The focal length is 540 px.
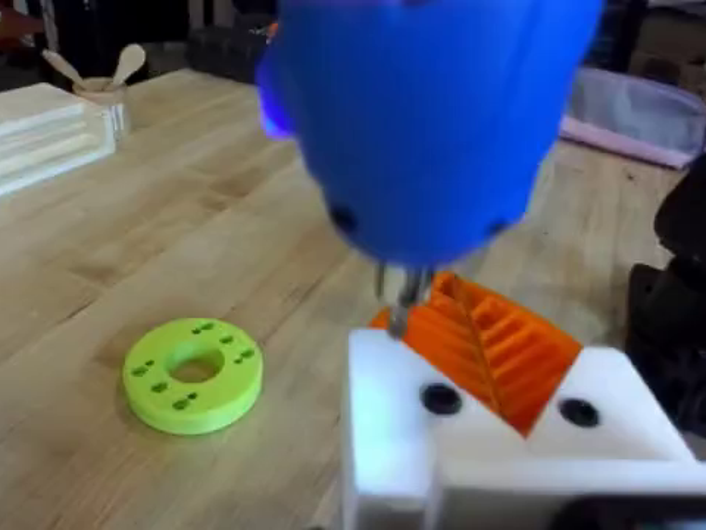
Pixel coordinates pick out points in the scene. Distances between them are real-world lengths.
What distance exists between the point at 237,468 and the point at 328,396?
0.082m

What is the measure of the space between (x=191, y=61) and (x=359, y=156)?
922mm

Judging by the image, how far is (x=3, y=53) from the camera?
10.780ft

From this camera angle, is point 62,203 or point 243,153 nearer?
point 62,203

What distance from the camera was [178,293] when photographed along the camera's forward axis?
1.446ft

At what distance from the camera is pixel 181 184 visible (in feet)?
1.929

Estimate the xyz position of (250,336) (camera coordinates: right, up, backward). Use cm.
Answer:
(-8.0, -5.6, -41.2)

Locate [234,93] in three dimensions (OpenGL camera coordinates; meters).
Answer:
(-0.189, 0.272, -0.845)

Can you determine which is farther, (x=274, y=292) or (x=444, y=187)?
(x=274, y=292)

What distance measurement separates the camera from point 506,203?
89mm

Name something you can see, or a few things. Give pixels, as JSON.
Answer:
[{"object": "holder", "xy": [502, 443]}]

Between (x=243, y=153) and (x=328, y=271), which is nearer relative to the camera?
(x=328, y=271)

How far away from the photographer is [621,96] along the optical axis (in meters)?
0.812

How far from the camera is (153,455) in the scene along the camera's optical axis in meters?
0.317

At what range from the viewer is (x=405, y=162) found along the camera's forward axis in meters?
0.080

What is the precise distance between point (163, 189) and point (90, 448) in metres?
0.327

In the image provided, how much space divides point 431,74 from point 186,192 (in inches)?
21.46

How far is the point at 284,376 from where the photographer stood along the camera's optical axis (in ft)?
1.259
